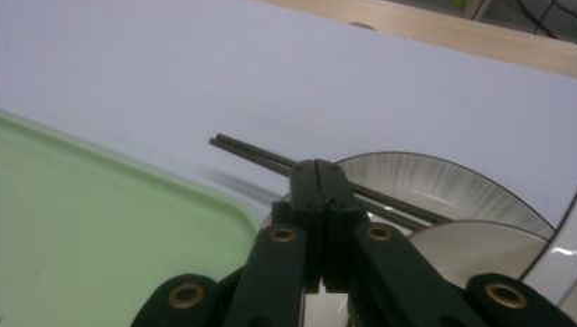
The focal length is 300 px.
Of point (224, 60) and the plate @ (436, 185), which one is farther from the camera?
Point (224, 60) sits farther back.
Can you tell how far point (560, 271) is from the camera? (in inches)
4.1 inches from the camera.
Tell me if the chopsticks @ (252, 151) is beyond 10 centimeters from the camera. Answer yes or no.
yes
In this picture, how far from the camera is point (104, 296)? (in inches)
6.6 inches.
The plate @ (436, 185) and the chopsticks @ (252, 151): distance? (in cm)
I get 12.4 centimeters.
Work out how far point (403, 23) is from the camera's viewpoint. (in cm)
Its depth is about 29.3 centimeters.
